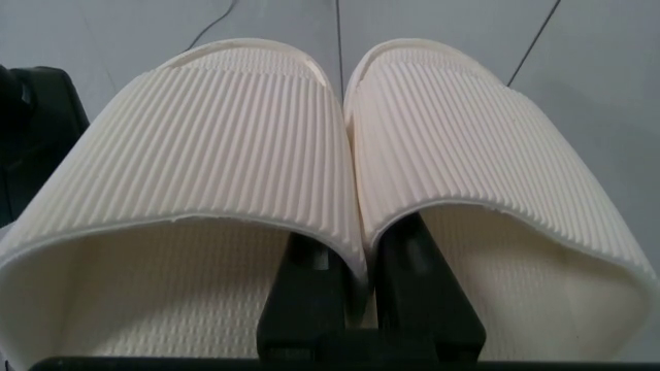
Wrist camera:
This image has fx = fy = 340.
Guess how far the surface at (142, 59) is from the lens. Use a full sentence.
The surface at (142, 59) is at a depth of 92.5 cm.
